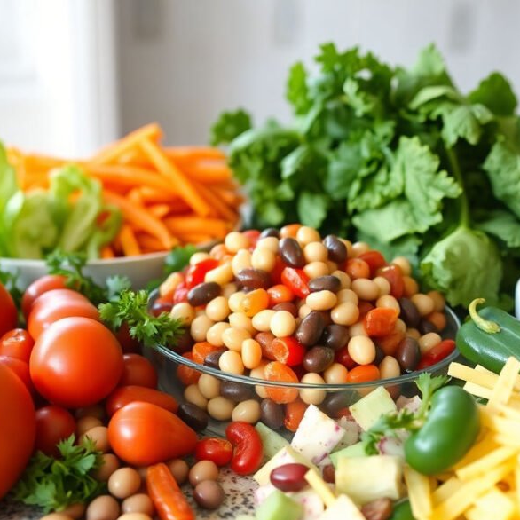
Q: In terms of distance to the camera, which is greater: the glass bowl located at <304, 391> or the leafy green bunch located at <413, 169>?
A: the leafy green bunch
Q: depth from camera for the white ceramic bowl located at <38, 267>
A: approximately 73.4 centimeters
